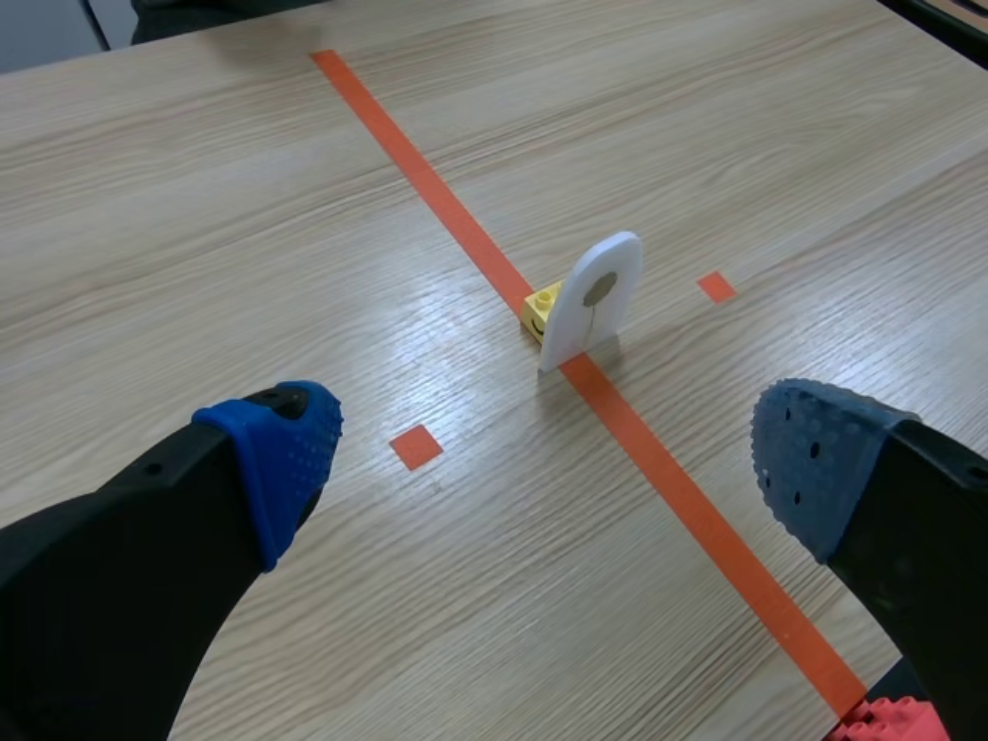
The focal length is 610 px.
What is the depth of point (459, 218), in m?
0.391
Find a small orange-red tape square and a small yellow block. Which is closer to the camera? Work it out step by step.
Small orange-red tape square: at (417, 446), depth ≈ 30.6 cm
Small yellow block: at (536, 307), depth ≈ 33.8 cm
Compare the depths: 30.6 < 33.8
Answer: small orange-red tape square
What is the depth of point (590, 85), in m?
0.481
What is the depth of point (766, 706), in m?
0.261
